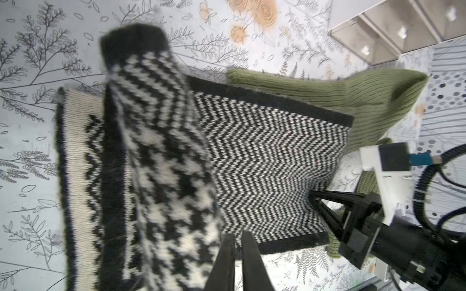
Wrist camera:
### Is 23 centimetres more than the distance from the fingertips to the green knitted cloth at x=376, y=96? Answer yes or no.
No

